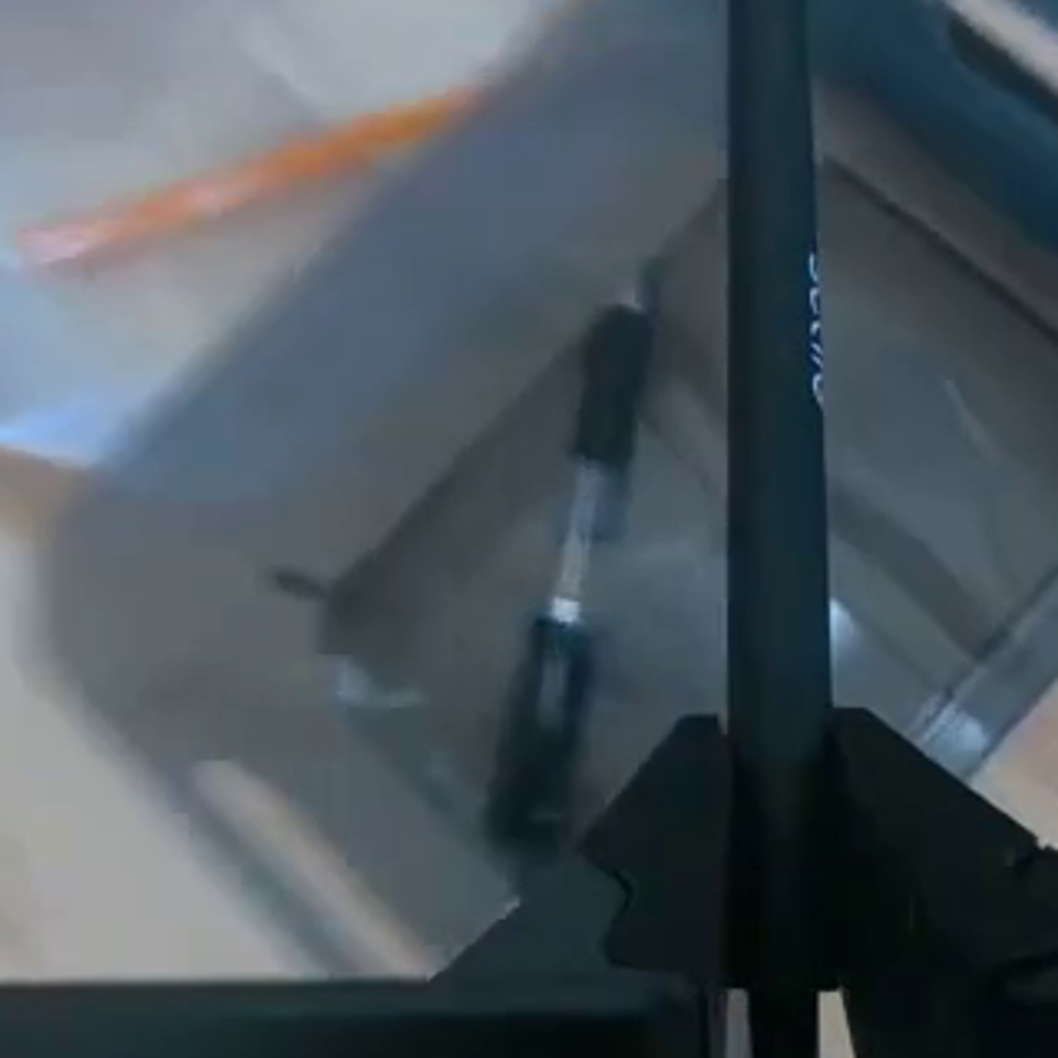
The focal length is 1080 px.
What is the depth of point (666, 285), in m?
0.254
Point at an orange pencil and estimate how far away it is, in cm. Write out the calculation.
Location: (64, 243)
Edge pixels: (22, 255), (464, 108)
Apparent size = √((464 − 22)² + (255 − 108)²) = 466 px
True size ≈ 12.1 cm
Depth = focal length × true size ÷ apparent size = 1080 × 12.1 ÷ 466 = 28.0 cm
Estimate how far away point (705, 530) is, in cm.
24.3
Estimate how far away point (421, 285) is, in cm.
26.4
